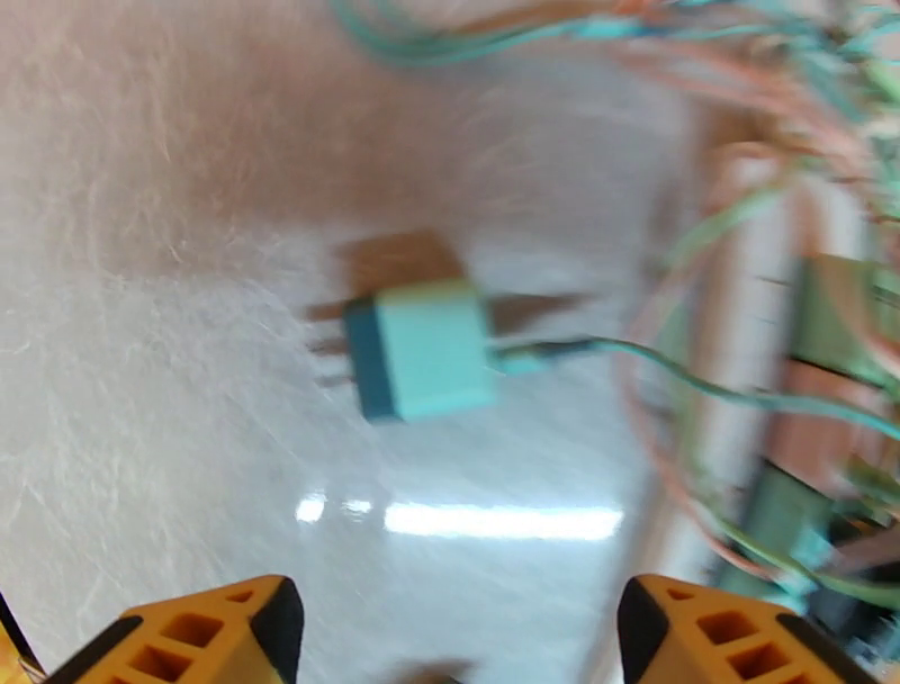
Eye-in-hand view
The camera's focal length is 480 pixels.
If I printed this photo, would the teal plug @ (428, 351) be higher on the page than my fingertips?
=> yes
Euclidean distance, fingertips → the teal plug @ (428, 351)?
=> 7.9 cm
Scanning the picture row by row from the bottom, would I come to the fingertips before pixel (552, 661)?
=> no
